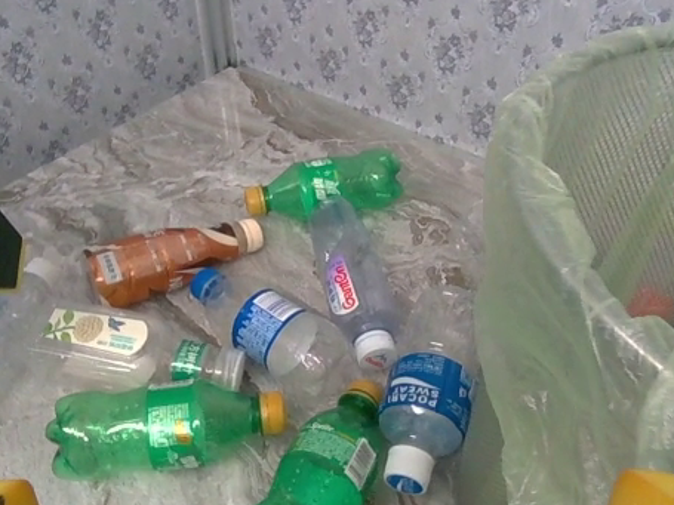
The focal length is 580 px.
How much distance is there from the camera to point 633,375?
0.465 ft

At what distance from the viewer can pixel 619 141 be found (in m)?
0.307

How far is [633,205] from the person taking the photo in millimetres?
341

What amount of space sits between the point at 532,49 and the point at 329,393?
1.391 feet

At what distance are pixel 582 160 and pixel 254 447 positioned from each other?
29.6cm

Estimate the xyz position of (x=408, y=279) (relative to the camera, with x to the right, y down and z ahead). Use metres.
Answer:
(0.067, 0.026, 0.555)

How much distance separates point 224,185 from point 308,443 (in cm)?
36.8

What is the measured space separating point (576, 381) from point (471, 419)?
207 mm

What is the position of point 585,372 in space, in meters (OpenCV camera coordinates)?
(0.067, 0.032, 0.156)

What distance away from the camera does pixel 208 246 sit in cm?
52.7

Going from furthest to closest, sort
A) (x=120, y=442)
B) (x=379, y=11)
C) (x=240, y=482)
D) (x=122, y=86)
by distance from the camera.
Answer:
(x=122, y=86) > (x=379, y=11) > (x=240, y=482) > (x=120, y=442)

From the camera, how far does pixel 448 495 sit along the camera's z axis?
15.78 inches

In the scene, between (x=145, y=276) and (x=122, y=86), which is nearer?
(x=145, y=276)

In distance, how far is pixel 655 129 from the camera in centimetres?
30.9

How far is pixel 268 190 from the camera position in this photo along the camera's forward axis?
1.930 feet

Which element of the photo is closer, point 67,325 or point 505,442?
point 505,442

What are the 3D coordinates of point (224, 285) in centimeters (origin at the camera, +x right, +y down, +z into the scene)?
(-9.9, 2.9, 50.5)

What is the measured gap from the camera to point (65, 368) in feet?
1.549

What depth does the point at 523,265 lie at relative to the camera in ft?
0.607

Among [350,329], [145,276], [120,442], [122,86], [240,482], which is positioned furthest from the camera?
[122,86]

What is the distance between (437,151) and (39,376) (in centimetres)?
49.7

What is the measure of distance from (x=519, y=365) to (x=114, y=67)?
74.2 cm

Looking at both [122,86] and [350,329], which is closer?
[350,329]
